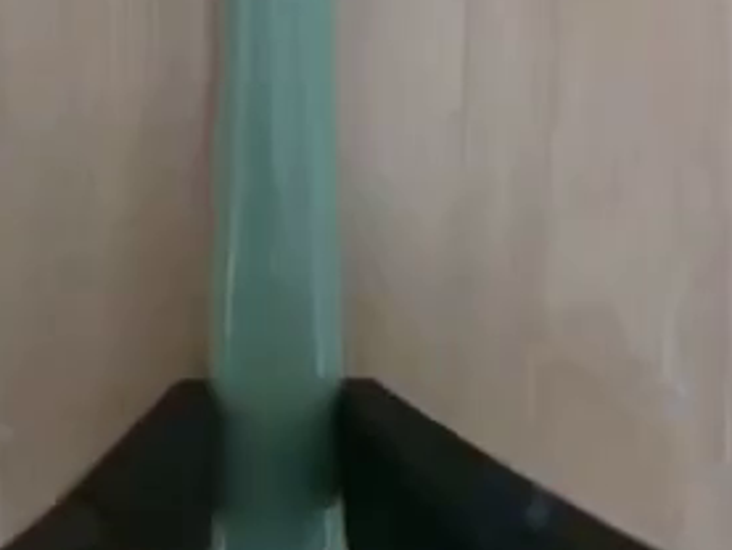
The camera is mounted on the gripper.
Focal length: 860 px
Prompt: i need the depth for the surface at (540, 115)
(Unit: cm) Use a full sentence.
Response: From where the picture was taken, the surface at (540, 115) is about 10.5 cm away.

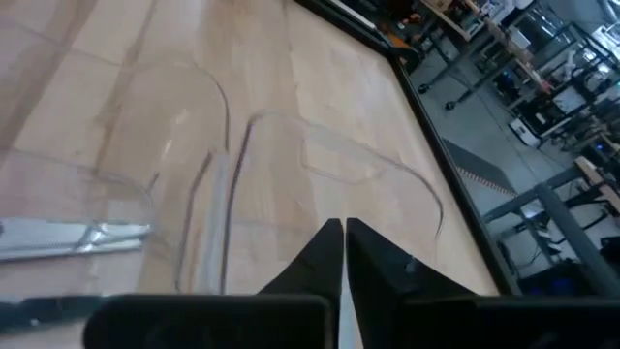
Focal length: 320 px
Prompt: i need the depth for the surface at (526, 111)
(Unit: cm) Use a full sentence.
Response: From where the picture was taken, the surface at (526, 111) is about 469.7 cm away.

